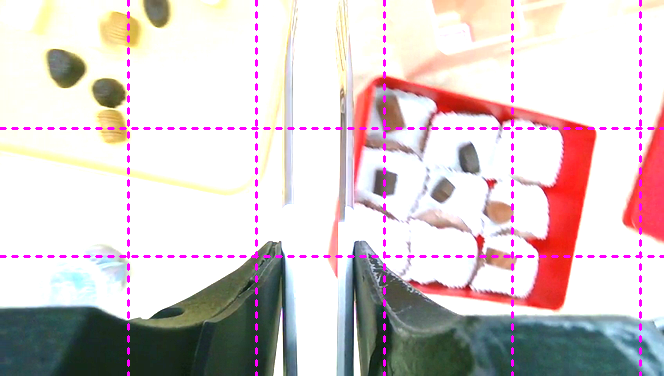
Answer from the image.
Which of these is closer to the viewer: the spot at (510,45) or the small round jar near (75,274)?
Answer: the small round jar near (75,274)
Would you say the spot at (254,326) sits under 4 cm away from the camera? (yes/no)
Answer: no
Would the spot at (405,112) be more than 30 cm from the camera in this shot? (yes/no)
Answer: yes
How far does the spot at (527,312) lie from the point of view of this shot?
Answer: 41.4 cm
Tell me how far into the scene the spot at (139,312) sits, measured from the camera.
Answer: 34.1 cm
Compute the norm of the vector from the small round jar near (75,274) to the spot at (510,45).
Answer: 46.2 cm
